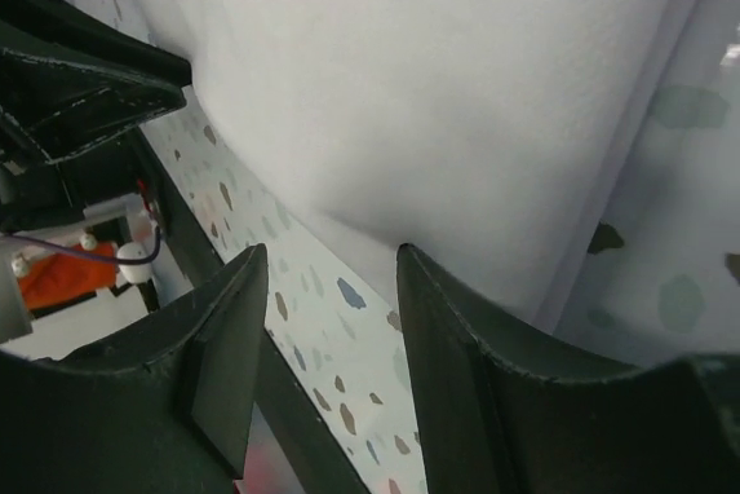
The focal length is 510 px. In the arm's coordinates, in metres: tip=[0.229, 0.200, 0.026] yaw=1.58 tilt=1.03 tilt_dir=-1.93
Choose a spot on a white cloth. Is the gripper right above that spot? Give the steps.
White cloth: at (428, 58)
Where the gripper would land: (380, 238)
Offset right in the image ≈ 0.013 m
Offset up in the image ≈ 0.059 m
Image right, in the arm's axes = (cos(yaw), sin(yaw)) = (cos(1.58), sin(1.58)) = (-0.009, 1.000)
Image up, in the arm's axes = (-sin(yaw), cos(yaw)) = (-1.000, -0.009)
Move = offset right × image right + offset up × image up = 0.013 × (-0.009, 1.000) + 0.059 × (-1.000, -0.009) = (-0.059, 0.012) m
Target = tip + move = (0.229, 0.200) + (-0.059, 0.012) = (0.170, 0.212) m
Distance to move = √((-0.059)² + 0.012²) = 0.060 m
Lined up (within 0.02 m)? 0.060 ≥ 0.02, so no
